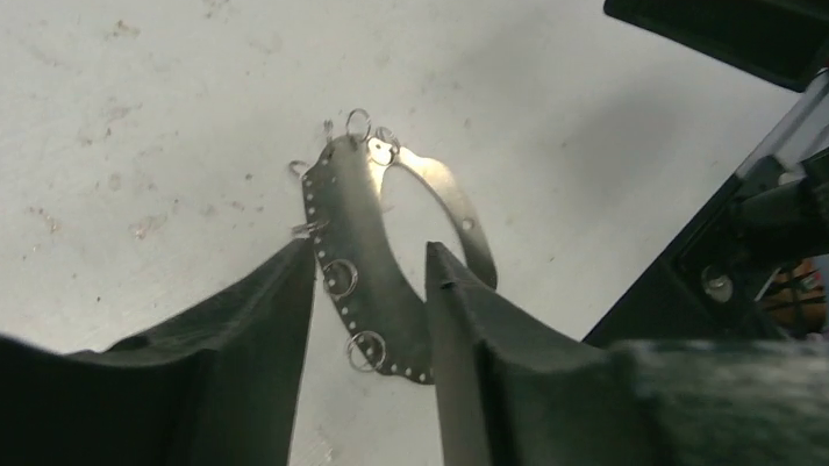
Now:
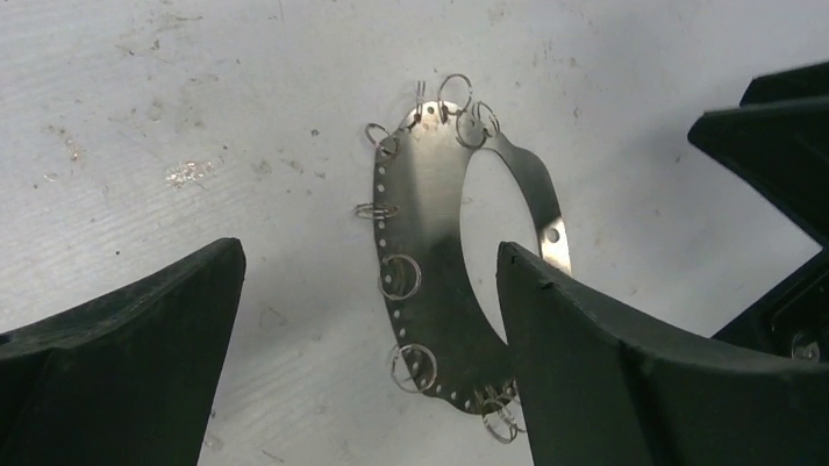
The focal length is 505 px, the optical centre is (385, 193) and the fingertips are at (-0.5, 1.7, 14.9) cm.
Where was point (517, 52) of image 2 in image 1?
[407, 86]
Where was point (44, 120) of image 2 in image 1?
[25, 204]
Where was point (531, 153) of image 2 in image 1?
[436, 162]
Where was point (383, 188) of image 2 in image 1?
[313, 210]
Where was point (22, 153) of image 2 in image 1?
[10, 233]
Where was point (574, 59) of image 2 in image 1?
[457, 83]
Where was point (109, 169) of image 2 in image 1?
[83, 233]
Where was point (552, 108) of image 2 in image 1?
[446, 123]
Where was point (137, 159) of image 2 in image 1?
[105, 222]
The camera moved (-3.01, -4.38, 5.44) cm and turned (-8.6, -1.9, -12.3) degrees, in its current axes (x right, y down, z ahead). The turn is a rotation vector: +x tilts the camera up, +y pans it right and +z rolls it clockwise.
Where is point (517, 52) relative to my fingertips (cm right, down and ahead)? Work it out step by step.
In image 1: (407, 86)
Lens distortion: small
Corrected for the turn = (407, 86) rotated by (8.6, 1.9, 12.3) degrees = (457, 13)
Disparity in x = 457 - 517 = -60 px
Pixels from centre = 457 - 385 = 72 px
Depth = (focal length * move right - pixels from centre * move ahead) / disparity = (505 * (-3.01) - 72 * 5.44) / (-60) = (-1520.05 - 391.68) / (-60) = -1911.73 / (-60) = 31.9 cm
Right of the camera = (x - centre x) * depth / focal length = (517 - 385) * 31.9 / 505 = 8.3 cm
Down from the camera = (y - centre y) * depth / focal length = (52 - 193) * 31.9 / 505 = -8.9 cm
Offset = (right, down, depth) - fingertips = (8.3, -8.9, 31.9) - (-0.5, 1.7, 14.9) = (8.8, -10.6, 17.0) cm
Between the fingers? no
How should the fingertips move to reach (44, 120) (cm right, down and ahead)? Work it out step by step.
In image 1: (25, 204)
Lens distortion: small
Corrected for the turn = (25, 204) rotated by (8.6, 1.9, 12.3) degrees = (57, 54)
Disparity in y = 54 - 120 = -66 px
Pixels from centre = 54 - 193 = -139 px
Depth = (focal length * move down - pixels from centre * move ahead) / disparity = (505 * (-4.38) - (-139) * 5.44) / (-66) = (-2211.9 - (-756.16)) / (-66) = -1455.74 / (-66) = 22.1 cm
Right of the camera = (x - centre x) * depth / focal length = (44 - 385) * 22.1 / 505 = -14.9 cm
Down from the camera = (y - centre y) * depth / focal length = (120 - 193) * 22.1 / 505 = -3.2 cm
Offset = (right, down, depth) - fingertips = (-14.9, -3.2, 22.1) - (-0.5, 1.7, 14.9) = (-14.4, -4.9, 7.2) cm
Between the fingers? no
